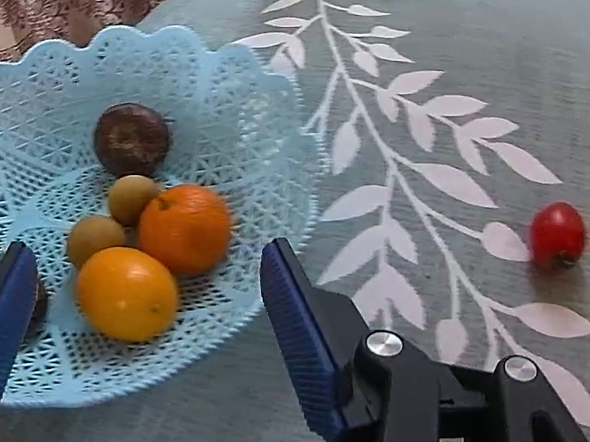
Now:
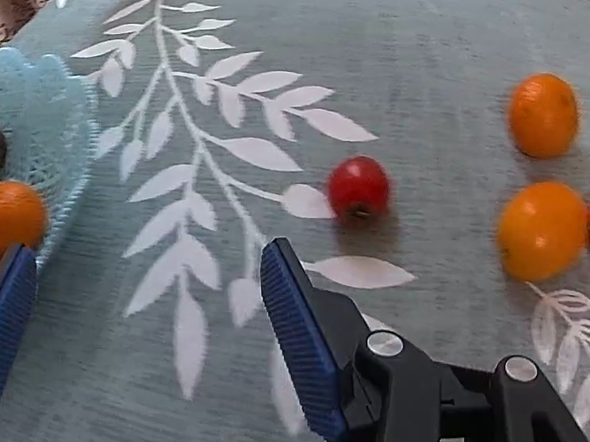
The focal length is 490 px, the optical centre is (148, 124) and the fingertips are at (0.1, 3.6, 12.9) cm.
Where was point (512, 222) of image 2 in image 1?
out of view
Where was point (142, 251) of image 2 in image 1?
[340, 279]
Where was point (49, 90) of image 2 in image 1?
[232, 83]
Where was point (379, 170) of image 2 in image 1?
[578, 219]
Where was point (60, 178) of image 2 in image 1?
[244, 185]
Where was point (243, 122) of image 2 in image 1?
[435, 146]
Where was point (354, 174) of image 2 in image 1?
[557, 221]
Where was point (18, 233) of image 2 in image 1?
[205, 248]
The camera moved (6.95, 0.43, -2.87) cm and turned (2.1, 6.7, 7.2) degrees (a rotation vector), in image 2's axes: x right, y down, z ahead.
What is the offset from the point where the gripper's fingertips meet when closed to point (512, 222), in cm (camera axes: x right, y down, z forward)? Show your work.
Match in image 1: out of view, so can't triangulate
Estimated depth: about 14.3 cm
Right of the camera: about 13.6 cm
Down from the camera: about 3.7 cm
Offset = (right, down, depth) - fingertips = (13.6, 3.7, 14.3) - (0.1, 3.6, 12.9) = (13.5, 0.1, 1.4) cm
Between the fingers? no
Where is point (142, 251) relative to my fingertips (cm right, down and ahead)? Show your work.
Match in image 1: (340, 279)
Lens distortion: too large to triangulate
Estimated depth: about 22.5 cm
Right of the camera: about -0.3 cm
Down from the camera: about 6.0 cm
Offset = (right, down, depth) - fingertips = (-0.3, 6.0, 22.5) - (0.1, 3.6, 12.9) = (-0.4, 2.4, 9.6) cm
Between the fingers? no
